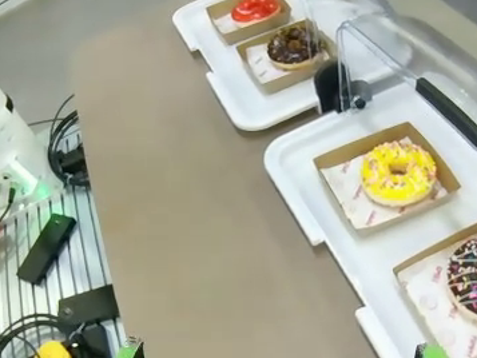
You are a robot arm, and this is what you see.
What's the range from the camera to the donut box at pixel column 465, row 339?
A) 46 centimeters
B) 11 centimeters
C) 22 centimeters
A)
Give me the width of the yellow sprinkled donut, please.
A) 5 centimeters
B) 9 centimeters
B)
